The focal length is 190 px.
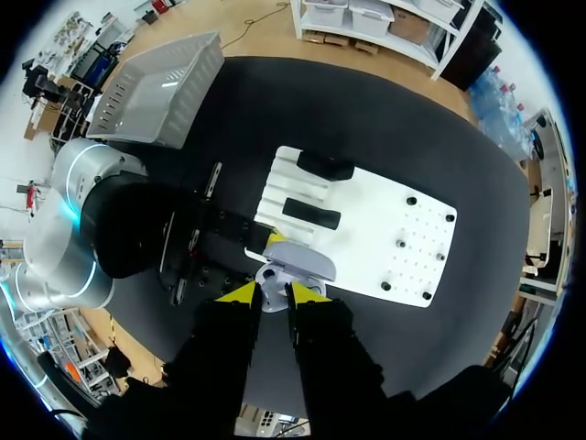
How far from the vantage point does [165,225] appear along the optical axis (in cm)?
13.3

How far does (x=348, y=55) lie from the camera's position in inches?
39.94

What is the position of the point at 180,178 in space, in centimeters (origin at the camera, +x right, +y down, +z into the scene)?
(-16.5, -5.9, 28.5)

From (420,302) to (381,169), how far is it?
207 mm

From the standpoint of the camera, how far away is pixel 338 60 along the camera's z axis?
40.38 inches

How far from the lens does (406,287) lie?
0.711 feet

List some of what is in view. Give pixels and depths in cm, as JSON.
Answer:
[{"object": "lavender earbud case", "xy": [298, 262], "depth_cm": 11.4}]

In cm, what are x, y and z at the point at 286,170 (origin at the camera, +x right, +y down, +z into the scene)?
(0.7, -5.6, 25.1)

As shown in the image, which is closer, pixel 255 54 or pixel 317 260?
pixel 317 260

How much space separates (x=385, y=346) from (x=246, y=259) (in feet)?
0.862

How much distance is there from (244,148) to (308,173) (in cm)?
10.2

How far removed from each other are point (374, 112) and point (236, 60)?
0.905 ft

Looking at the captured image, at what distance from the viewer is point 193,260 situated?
5.62 inches

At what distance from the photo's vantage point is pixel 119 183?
8.7 cm

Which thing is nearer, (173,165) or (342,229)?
(342,229)

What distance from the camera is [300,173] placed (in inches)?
9.76

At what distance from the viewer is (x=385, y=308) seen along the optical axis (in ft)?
0.744

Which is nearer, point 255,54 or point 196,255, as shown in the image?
point 196,255
